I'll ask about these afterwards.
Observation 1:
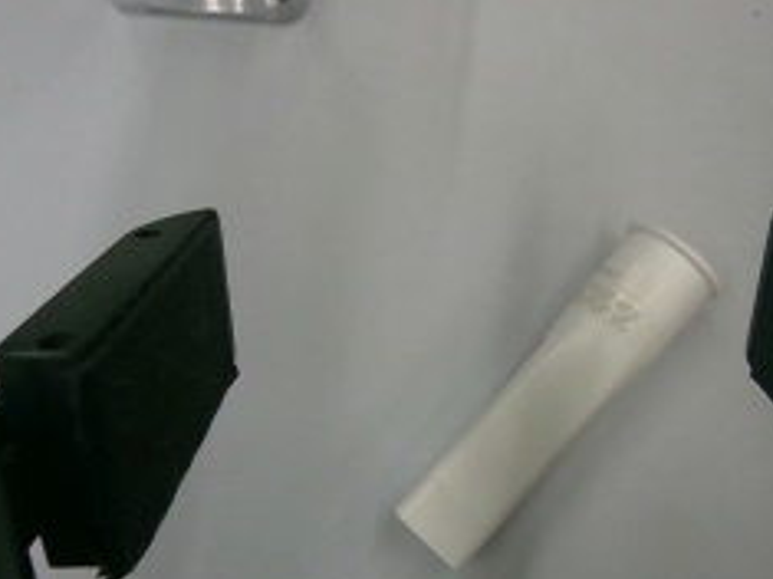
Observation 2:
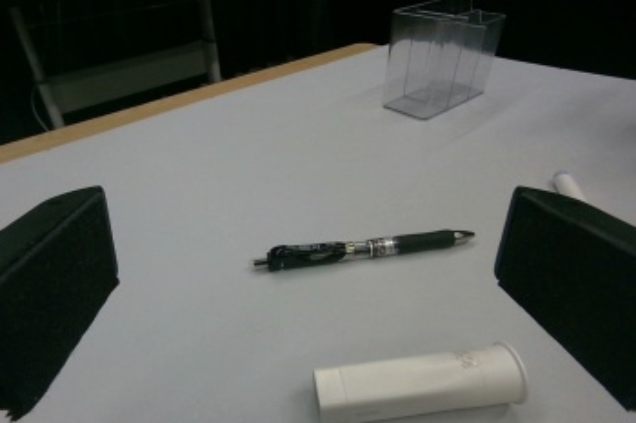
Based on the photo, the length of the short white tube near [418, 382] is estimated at 3.5 in.
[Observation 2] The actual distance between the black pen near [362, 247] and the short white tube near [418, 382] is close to 4.0 in.
